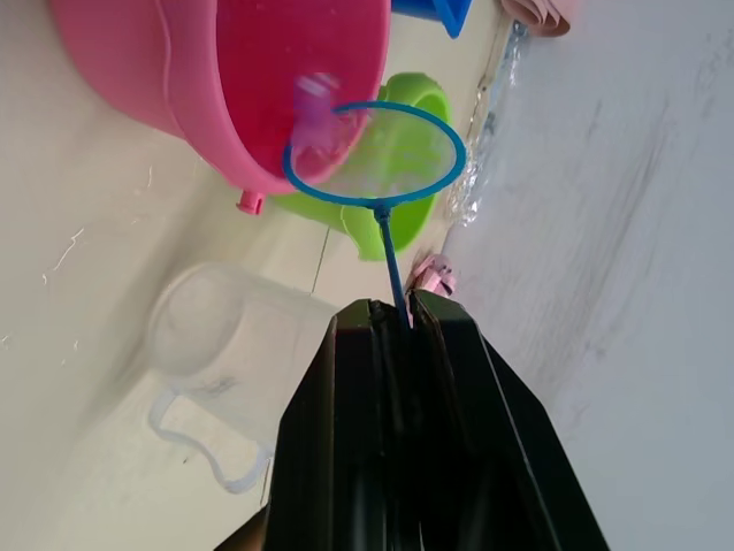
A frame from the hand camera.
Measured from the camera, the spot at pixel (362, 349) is 6.9 cm away.
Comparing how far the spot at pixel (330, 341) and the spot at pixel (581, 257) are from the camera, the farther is the spot at pixel (581, 257).
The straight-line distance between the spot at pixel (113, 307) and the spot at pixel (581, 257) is 62.4 cm.
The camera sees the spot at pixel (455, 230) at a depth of 74.2 cm.
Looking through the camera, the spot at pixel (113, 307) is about 23.5 cm away.
